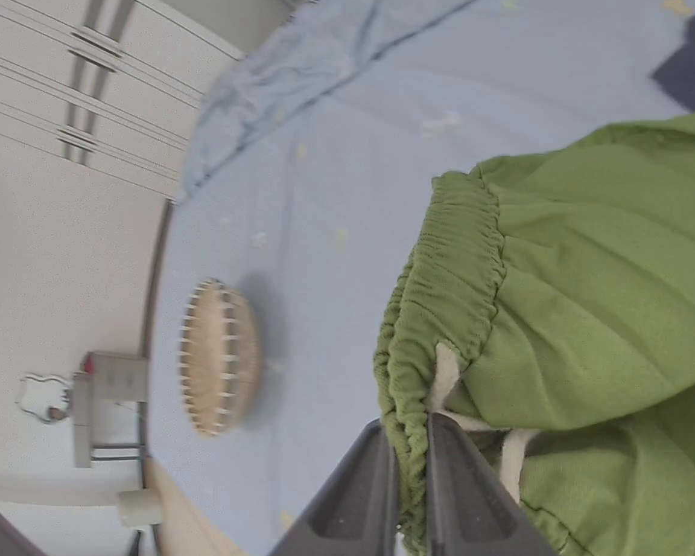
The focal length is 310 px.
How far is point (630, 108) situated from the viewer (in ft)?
0.627

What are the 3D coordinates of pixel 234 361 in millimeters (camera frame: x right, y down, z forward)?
(-164, 119, 442)

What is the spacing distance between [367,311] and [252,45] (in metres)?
1.258

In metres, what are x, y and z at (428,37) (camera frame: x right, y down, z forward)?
(0.114, -0.377, 0.399)

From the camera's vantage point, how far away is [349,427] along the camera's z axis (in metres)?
0.367

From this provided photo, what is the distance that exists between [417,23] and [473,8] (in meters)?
0.096

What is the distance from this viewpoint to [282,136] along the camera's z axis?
64.8cm

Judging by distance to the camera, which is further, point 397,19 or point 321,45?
point 321,45

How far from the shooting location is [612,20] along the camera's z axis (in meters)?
0.201

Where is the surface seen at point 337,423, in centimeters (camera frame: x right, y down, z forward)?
(-1.6, 18.3, 38.1)

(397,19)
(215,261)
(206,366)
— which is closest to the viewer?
(397,19)

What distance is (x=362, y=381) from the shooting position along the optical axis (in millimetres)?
364

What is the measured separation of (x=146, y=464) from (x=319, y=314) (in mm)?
3711

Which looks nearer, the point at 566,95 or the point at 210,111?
the point at 566,95

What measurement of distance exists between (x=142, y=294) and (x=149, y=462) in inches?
70.16

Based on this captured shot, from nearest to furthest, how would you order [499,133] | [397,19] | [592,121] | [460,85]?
1. [592,121]
2. [499,133]
3. [460,85]
4. [397,19]

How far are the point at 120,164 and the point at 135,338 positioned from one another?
1.665 metres

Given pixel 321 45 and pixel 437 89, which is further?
pixel 321 45

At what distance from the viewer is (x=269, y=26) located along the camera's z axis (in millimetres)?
1128

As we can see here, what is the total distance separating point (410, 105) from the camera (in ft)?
1.293

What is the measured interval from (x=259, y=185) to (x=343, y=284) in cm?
38.0

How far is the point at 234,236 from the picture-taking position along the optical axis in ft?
2.303

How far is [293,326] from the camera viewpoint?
0.477m
